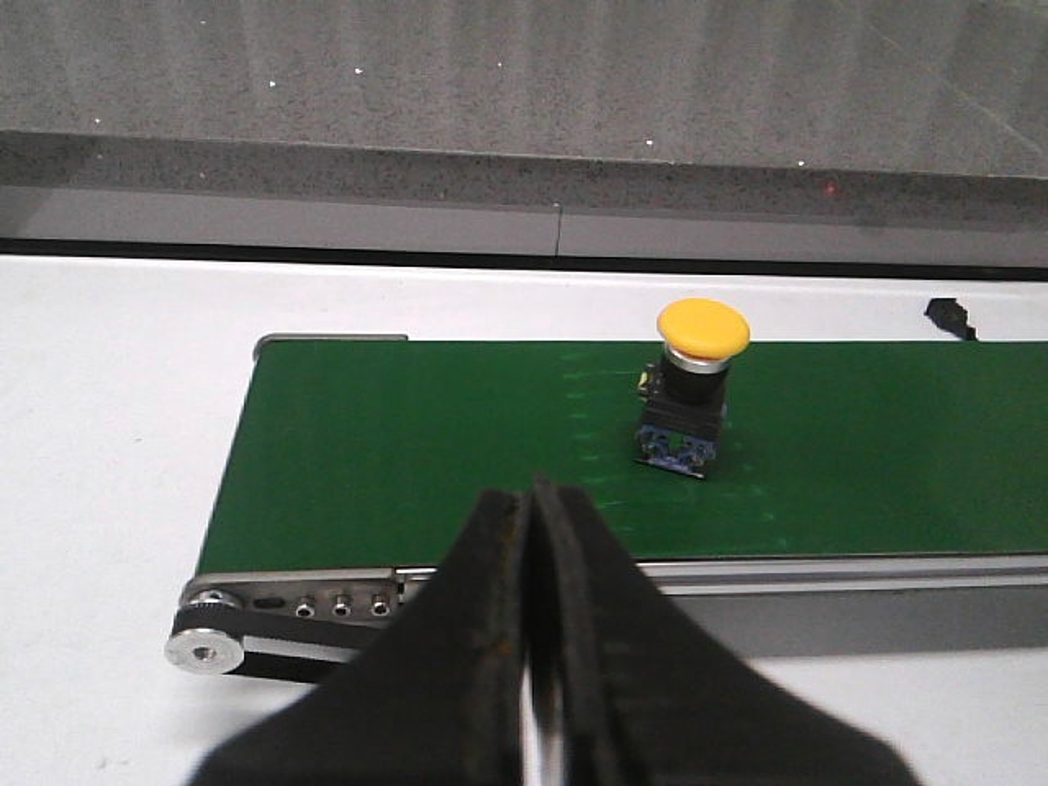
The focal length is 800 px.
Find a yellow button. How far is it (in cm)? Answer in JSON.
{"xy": [704, 328], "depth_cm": 32.8}
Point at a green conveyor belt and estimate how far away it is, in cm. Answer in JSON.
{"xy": [863, 449], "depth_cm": 38.8}
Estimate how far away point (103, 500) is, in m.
0.418
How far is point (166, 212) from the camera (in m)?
0.586
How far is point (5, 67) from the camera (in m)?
0.625
